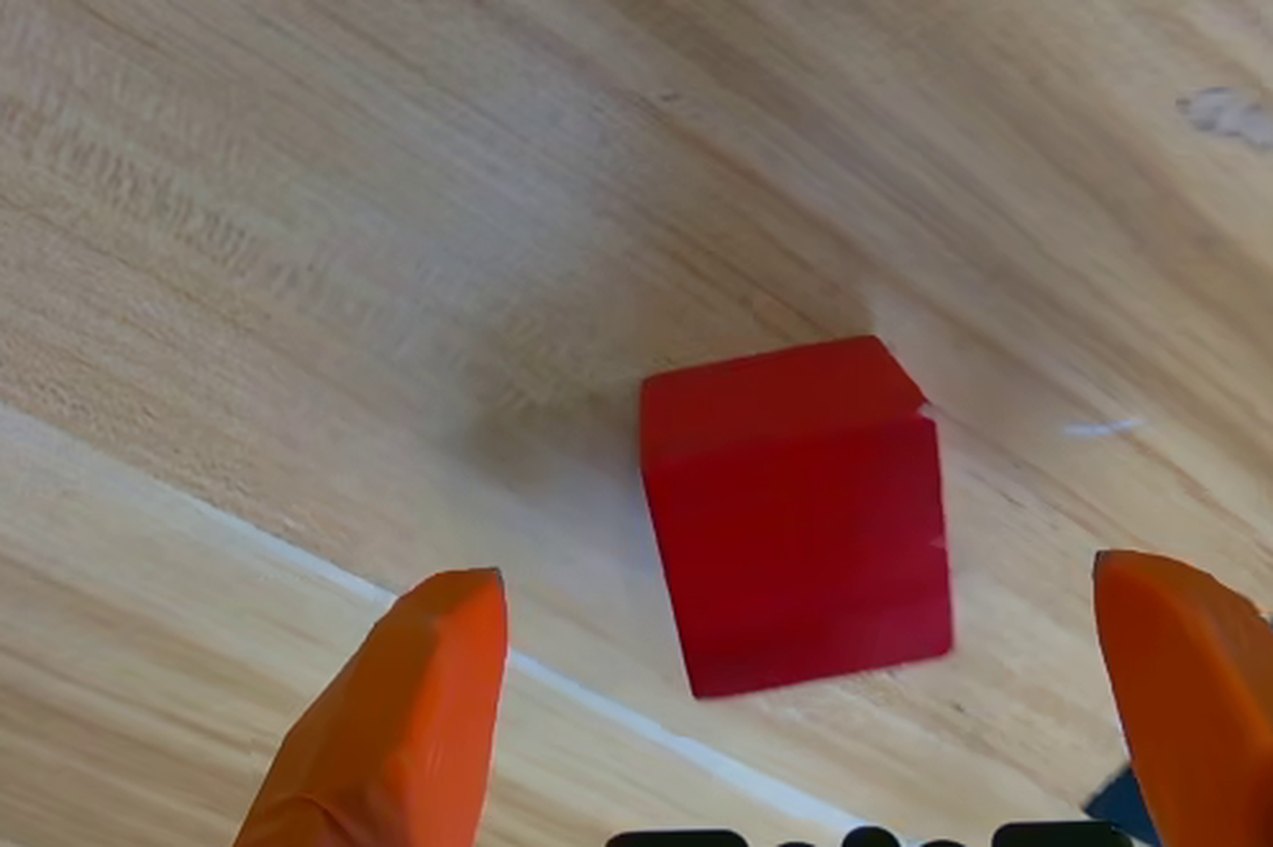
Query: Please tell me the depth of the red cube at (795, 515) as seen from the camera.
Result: 13.7 centimeters.
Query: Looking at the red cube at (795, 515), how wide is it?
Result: 3.9 centimeters.
